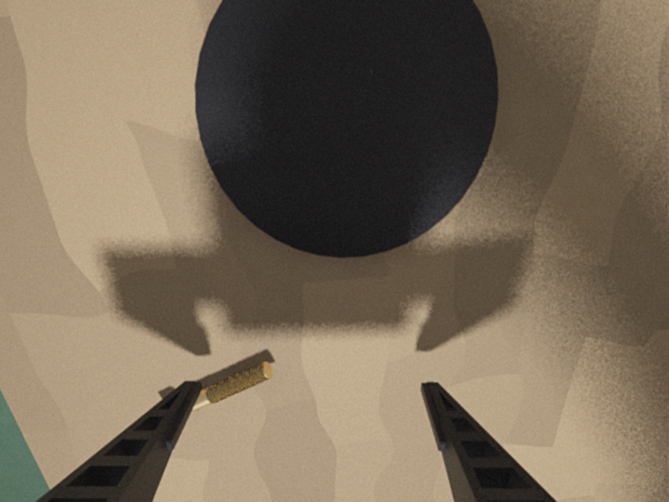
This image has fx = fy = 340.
Question for the scene: gripper goes 0.7 cm ahead in its facing direction — is the point at <627, 429> still beyond it? Answer: yes
The coaster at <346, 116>: still ahead of the fingertips after they advance 3 cm in the direction they face? Answer: no
Could you say whether the point at <262, 47> or the point at <296, 344> is closer to the end effector tips? Answer: Of the point at <296, 344> and the point at <262, 47>, the fingertips are closer to the point at <296, 344>.
I need to line up with the bolt. How far sideways? Measure in centimetres. Round it. Answer: For the fingers to line up with the bolt, the hand should shift 3 cm left.
Which horizontal and vertical shift centers the end effector on the coaster? Measure in centimetres. Round it. Answer: The alignment correction needed for the coaster in the gripper's own frame is 1 cm right and 10 cm up.
Am I supposed to move up or down in my camera frame to point at the point at <627, 429>? Answer: In the camera picture, the jaws need to travel toward the point at <627, 429> by going down.
need to line the fingers up with the point at <627, 429>, which way, left or right? Answer: In this image, the point at <627, 429> sits on the gripper's right.
